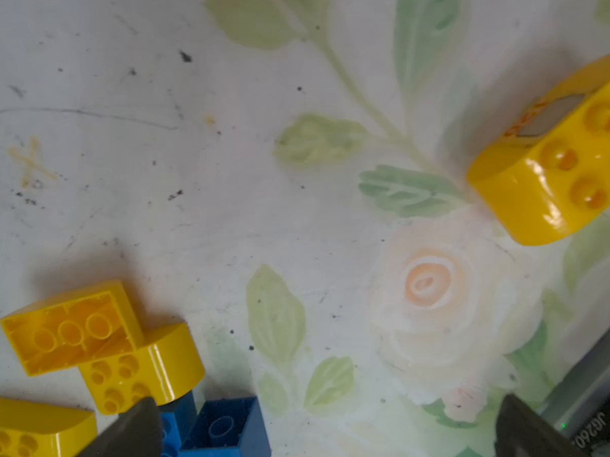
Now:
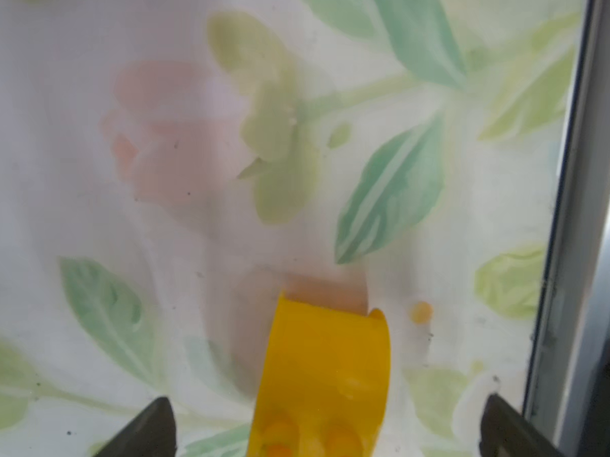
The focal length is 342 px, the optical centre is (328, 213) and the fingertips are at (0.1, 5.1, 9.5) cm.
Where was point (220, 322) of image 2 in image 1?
[496, 73]
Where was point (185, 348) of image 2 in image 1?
[454, 77]
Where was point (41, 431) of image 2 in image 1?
[279, 71]
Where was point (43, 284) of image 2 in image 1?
out of view
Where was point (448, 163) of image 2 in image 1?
out of view
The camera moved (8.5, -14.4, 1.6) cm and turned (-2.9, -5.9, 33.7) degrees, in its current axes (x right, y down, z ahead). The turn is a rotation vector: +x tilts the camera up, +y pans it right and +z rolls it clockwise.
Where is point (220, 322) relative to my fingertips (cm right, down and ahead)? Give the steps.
Same point in image 1: (496, 73)
Lens distortion: small
With the camera's turn undone = (496, 73) rotated by (2.9, 5.9, -33.7) degrees = (424, -40)
Shift in y = -40 − 322 = -362 px
Pixels from centre = -40 − 213 = -253 px
Depth = (focal length × move down − pixels from centre × move ahead) ÷ shift = (342 × (-14.4) − (-253) × 1.6) ÷ (-362) = (-4924.8 − (-404.8)) ÷ (-362) = -4520 ÷ (-362) = 12.5 cm
Right of the camera ≈ -4.0 cm
Down from the camera ≈ 3.7 cm
Offset = (right, down, depth) − fingertips = (-4.0, 3.7, 12.5) − (0.1, 5.1, 9.5) = (-4.1, -1.4, 3.0) cm
Between the fingers? no
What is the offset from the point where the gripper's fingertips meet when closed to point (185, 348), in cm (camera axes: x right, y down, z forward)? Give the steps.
Same point in image 1: (454, 77)
Lens distortion: small
With the camera's turn undone = (454, 77) rotated by (2.9, 5.9, -33.7) degrees = (388, -8)
Shift in y = -8 − 348 = -356 px
Pixels from centre = -8 − 213 = -221 px
Depth = (focal length × move down − pixels from centre × move ahead) ÷ shift = (342 × (-14.4) − (-221) × 1.6) ÷ (-356) = (-4924.8 − (-353.6)) ÷ (-356) = -4571.2 ÷ (-356) = 12.8 cm
Right of the camera ≈ -5.4 cm
Down from the camera ≈ 4.7 cm
Offset = (right, down, depth) − fingertips = (-5.4, 4.7, 12.8) − (0.1, 5.1, 9.5) = (-5.5, -0.4, 3.3) cm
Between the fingers? no
